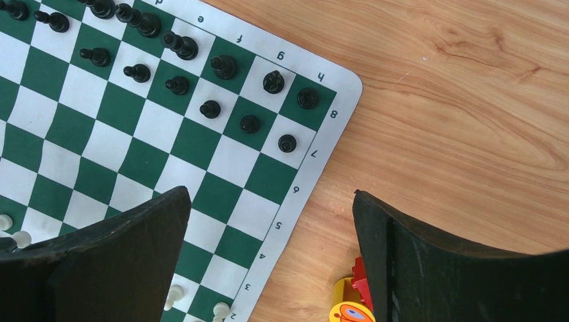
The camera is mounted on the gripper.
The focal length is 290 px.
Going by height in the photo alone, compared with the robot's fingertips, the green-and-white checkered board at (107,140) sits higher.
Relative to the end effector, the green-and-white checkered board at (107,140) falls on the left.
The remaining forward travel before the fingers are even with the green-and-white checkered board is 98 mm.
